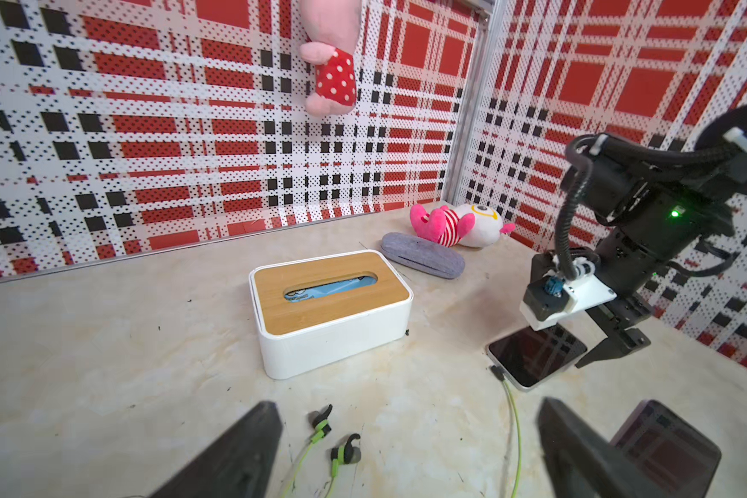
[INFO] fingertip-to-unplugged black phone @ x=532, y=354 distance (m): 0.36
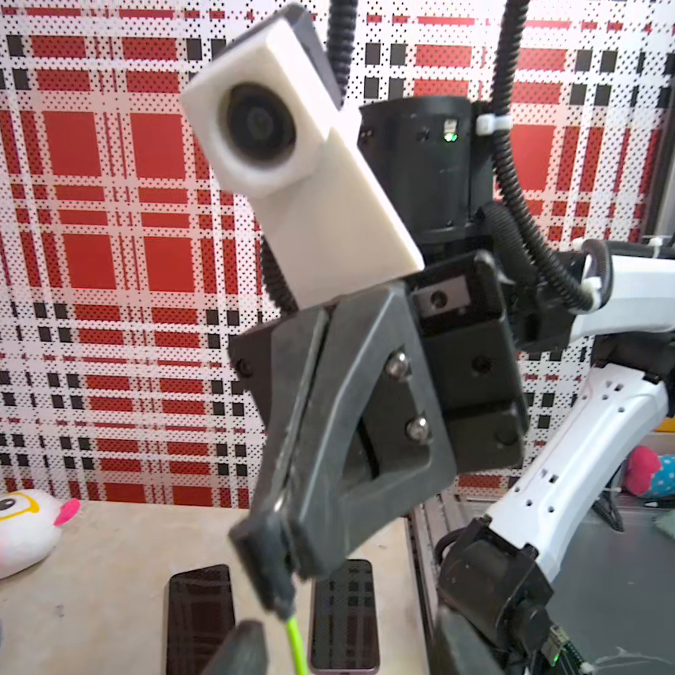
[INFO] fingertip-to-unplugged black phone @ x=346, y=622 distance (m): 0.44
